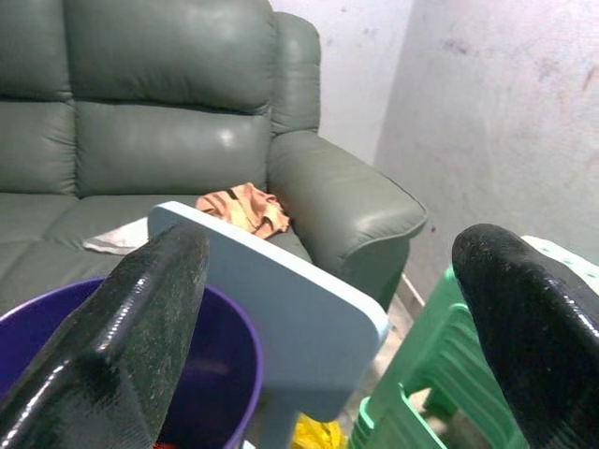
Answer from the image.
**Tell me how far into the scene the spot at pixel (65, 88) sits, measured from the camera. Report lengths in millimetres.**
It's about 991 millimetres away.

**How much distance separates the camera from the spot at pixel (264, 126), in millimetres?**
I'd say 1140 millimetres.

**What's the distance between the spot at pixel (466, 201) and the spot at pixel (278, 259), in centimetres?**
I get 80.0 centimetres.

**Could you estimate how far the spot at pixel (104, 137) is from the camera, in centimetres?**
The depth is 99.8 centimetres.

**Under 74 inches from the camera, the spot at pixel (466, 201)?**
Yes.

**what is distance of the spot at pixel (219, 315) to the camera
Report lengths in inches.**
Its depth is about 18.3 inches.

